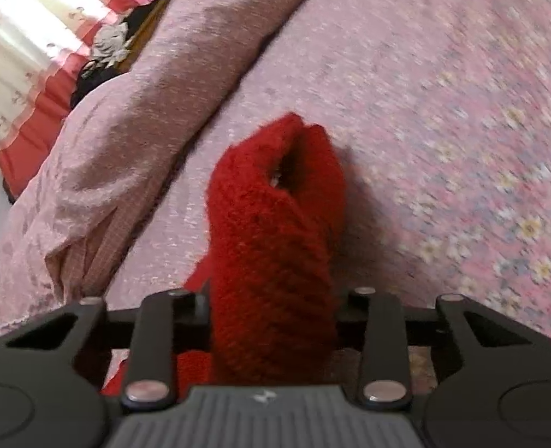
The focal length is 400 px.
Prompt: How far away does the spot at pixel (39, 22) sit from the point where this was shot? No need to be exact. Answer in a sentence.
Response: It's about 2.18 meters away.

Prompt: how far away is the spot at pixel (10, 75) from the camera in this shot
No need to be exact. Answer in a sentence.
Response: I'd estimate 2.19 meters.

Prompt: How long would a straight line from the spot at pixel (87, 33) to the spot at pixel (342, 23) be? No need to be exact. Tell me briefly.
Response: Roughly 2.60 meters in a straight line.

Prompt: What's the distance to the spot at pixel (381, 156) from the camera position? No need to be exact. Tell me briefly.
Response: Estimated at 0.23 meters.

